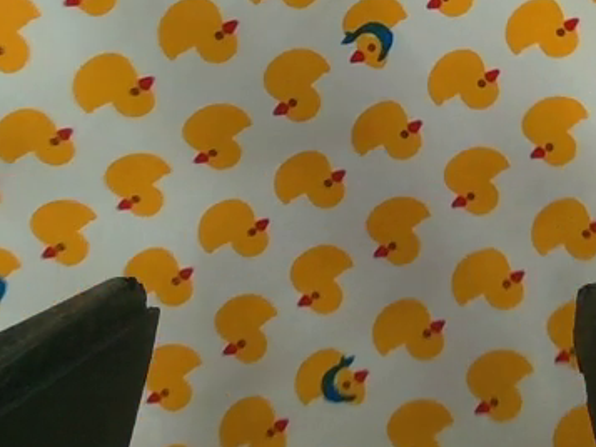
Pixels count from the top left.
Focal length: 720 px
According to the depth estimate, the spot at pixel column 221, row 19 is 16.0 centimeters from the camera.
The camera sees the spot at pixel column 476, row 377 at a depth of 16.8 centimeters.
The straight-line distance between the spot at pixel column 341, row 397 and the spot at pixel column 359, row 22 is 8.8 centimeters.
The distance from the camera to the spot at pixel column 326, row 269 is 17.2 centimeters.
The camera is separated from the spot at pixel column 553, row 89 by 16.0 centimeters.
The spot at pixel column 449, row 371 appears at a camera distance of 16.9 centimeters.
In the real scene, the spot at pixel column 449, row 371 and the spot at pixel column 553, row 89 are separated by 7.0 centimeters, point to point.
